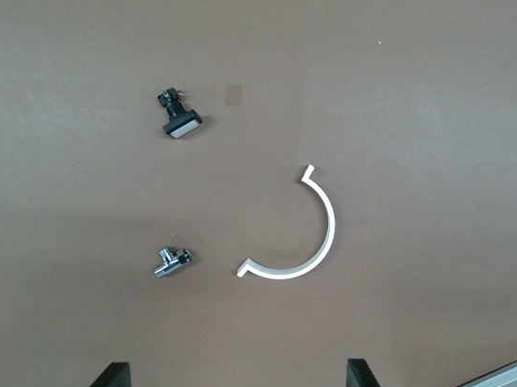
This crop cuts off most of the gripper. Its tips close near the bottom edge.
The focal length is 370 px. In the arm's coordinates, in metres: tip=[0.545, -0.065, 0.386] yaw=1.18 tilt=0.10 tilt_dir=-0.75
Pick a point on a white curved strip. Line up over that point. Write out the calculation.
White curved strip: at (249, 266)
Going straight down, the gripper lands at: (266, 224)
Error right in the image ≈ -0.026 m
Error up in the image ≈ -0.062 m
Image right, in the arm's axes = (cos(yaw), sin(yaw)) = (cos(1.18), sin(1.18)) = (0.381, 0.925)
Image up, in the arm's axes = (-sin(yaw), cos(yaw)) = (-0.925, 0.381)
Move = error right · image right + error up · image up = -0.026 · (0.381, 0.925) + (-0.062) · (-0.925, 0.381) = (0.047, -0.048) m
New position = tip + move = (0.545, -0.065) + (0.047, -0.048) = (0.592, -0.113) m
Distance to move = √(0.047² + (-0.048)²) = 0.067 m
Lined up before moving (within 0.02 m)? 0.067 ≥ 0.02, so no
